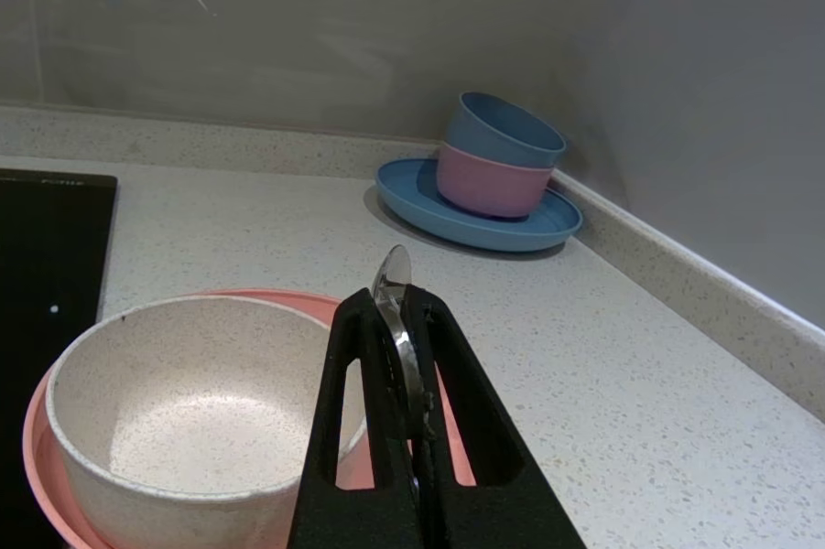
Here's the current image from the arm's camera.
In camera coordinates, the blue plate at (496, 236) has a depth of 53 centimeters.
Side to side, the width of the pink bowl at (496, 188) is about 5 centimeters.
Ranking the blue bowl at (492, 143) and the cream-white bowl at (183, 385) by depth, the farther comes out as the blue bowl.
